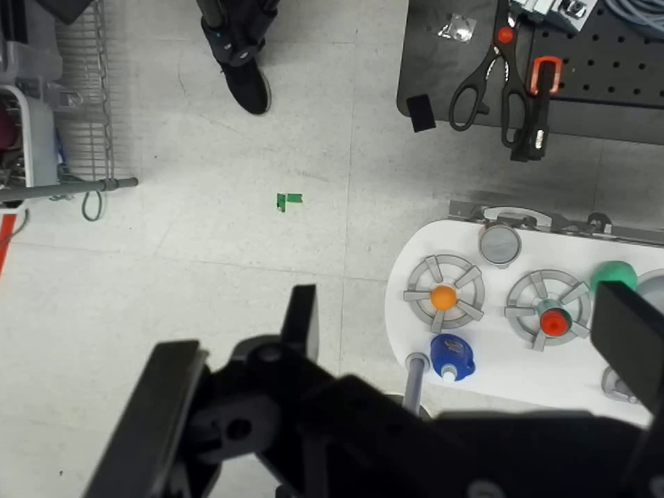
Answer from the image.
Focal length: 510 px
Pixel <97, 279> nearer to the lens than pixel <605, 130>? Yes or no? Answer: No
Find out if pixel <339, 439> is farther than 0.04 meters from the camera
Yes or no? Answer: Yes
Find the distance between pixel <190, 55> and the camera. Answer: The distance between the camera and pixel <190, 55> comes out to 1.42 meters.
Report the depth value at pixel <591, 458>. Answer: From the viewpoint of this photo, pixel <591, 458> is 0.08 meters away.
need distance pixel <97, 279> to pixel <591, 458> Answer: Between pixel <97, 279> and pixel <591, 458>, the distance is 1.74 meters.
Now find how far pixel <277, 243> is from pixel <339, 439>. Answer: The real-world distance between pixel <339, 439> and pixel <277, 243> is approximately 1.38 meters.
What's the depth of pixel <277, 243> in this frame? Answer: The image puts pixel <277, 243> at a depth of 1.46 meters.
